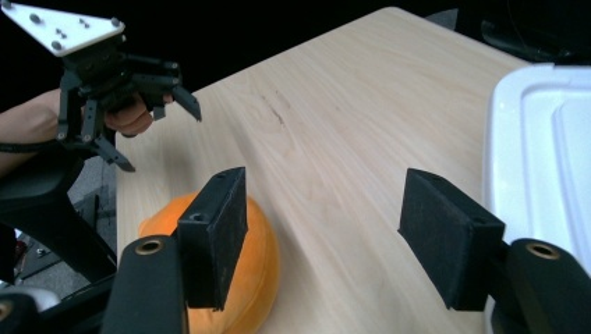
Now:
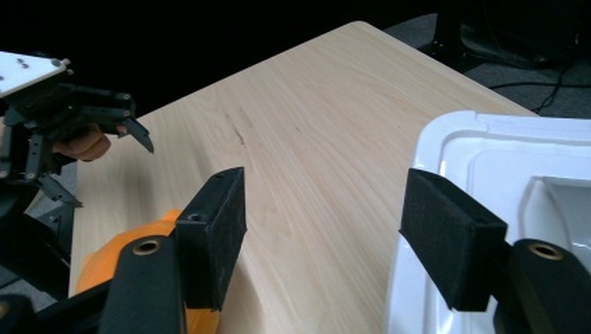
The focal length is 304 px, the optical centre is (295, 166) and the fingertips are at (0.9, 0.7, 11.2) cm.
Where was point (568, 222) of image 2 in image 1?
out of view
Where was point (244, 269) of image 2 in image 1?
[294, 239]
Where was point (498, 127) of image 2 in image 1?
[581, 78]
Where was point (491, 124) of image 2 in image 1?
[573, 76]
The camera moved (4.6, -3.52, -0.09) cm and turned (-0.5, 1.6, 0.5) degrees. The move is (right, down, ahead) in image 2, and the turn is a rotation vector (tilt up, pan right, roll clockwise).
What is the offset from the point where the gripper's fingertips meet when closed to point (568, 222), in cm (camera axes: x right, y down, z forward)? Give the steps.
Match in image 1: out of view, so can't triangulate
Estimated depth ≈ 15.0 cm
Right of the camera = (x - centre x) × depth / focal length = (568 - 295) × 15.0 / 304 = 13.5 cm
Down from the camera = (y - centre y) × depth / focal length = (222 - 166) × 15.0 / 304 = 2.8 cm
From the fingertips = (right, down, depth) - fingertips = (13.5, 2.8, 15.0) - (0.9, 0.7, 11.2) = (12.6, 2.1, 3.8) cm
Is that point where the fingertips would close? no
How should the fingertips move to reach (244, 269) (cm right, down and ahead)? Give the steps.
Match in image 1: (294, 239)
Lens distortion: small
Corrected for the turn = (294, 239) rotated by (0.5, -1.6, -0.5) degrees = (286, 236)
Parallax in x = 286 - 244 = 42 px
Pixels from centre = 286 - 295 = -9 px
Depth = (focal length × move right - pixels from centre × move ahead) / parallax = (304 × 4.6 - (-9) × (-0.09)) / 42 = (1398.4 - 0.81) / 42 = 1397.59 / 42 = 33.3 cm
Right of the camera = (x - centre x) × depth / focal length = (244 - 295) × 33.3 / 304 = -5.6 cm
Down from the camera = (y - centre y) × depth / focal length = (269 - 166) × 33.3 / 304 = 11.3 cm
From the fingertips = (right, down, depth) - fingertips = (-5.6, 11.3, 33.3) - (0.9, 0.7, 11.2) = (-6.5, 10.6, 22.1) cm
Is that point where the fingertips would close? no
